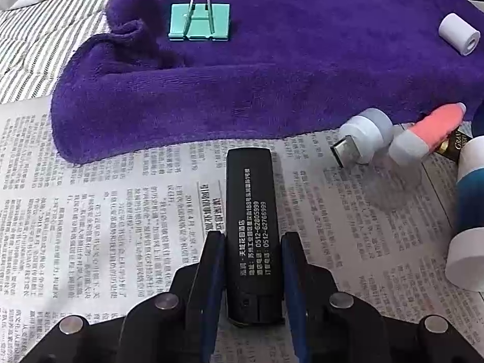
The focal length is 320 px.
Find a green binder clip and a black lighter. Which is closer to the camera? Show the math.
Green binder clip: pixel (201, 21), depth: about 19.9 cm
Black lighter: pixel (249, 215), depth: about 12.2 cm
Compare the depths: 12.2 < 19.9
Closer to the camera: black lighter
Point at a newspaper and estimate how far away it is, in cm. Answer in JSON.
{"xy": [134, 215], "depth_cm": 13.3}
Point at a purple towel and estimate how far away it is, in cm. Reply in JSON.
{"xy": [308, 36], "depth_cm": 21.5}
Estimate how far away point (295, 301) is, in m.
0.08
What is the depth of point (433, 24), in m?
0.26
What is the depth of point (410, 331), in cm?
6.5
